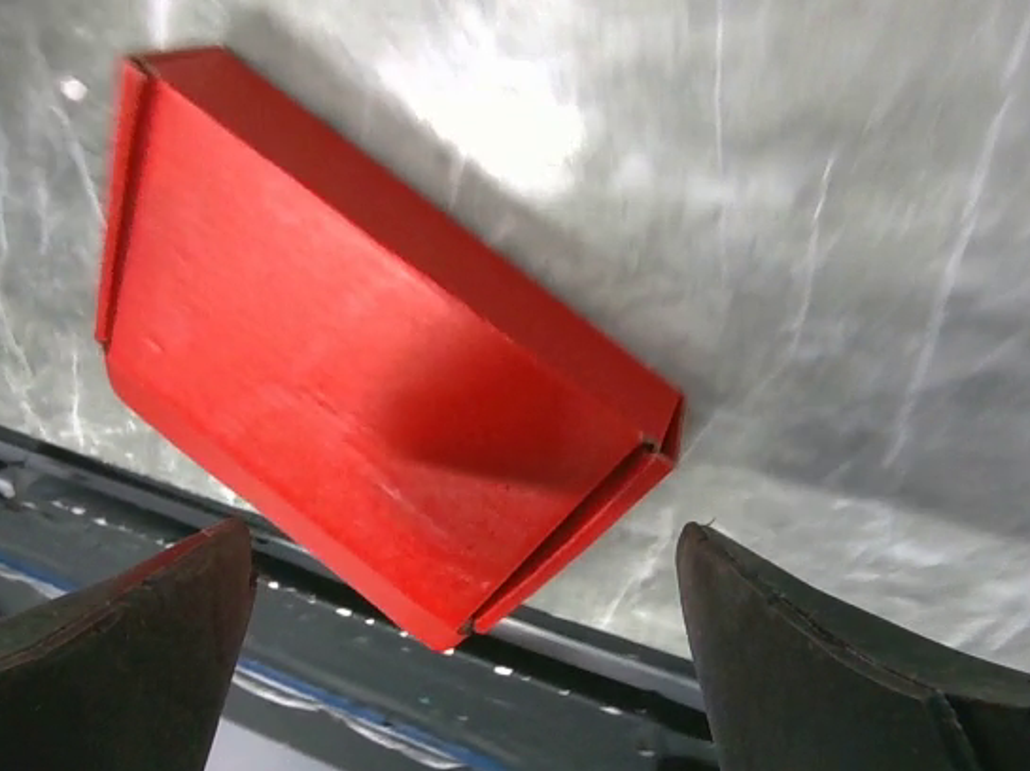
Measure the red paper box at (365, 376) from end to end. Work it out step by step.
Physical size: about 13.0 cm
Opposite edges: (112, 181), (586, 545)
Apparent size = sqrt((586 - 112)^2 + (545 - 181)^2) = 598 px
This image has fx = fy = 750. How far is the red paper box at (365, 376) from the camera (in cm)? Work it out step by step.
Distance from the camera = focal length * physical size / apparent size = 750 * 13.0 / 598 = 16.3 cm
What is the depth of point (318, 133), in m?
0.16
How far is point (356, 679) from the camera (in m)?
0.29
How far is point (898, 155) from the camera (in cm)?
12.1
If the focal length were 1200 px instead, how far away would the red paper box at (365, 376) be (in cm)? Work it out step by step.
Distance from the camera = focal length * physical size / apparent size = 1200 * 13.0 / 598 = 26.1 cm
